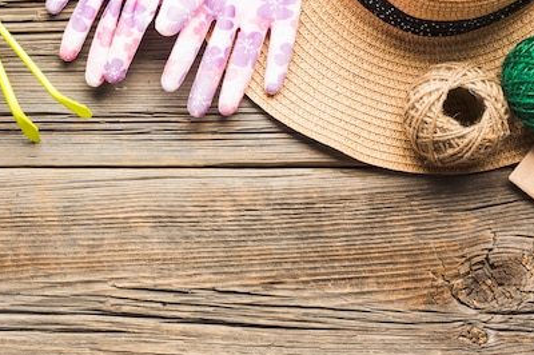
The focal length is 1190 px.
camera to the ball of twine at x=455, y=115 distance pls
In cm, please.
About 96.5 cm
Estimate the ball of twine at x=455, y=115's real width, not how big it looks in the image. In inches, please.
About 3.1 in
